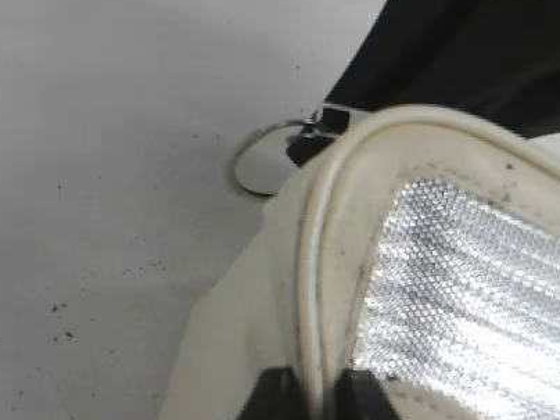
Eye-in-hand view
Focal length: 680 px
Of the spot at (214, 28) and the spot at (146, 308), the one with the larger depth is the spot at (214, 28).
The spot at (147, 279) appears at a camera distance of 10.1 inches.
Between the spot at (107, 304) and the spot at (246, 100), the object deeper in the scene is the spot at (246, 100).
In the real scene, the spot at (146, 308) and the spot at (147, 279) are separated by 0.4 inches, point to point.
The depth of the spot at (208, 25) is 11.7 inches.
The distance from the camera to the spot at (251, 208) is 10.9 inches.
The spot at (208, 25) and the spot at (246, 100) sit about 1.5 inches from each other.
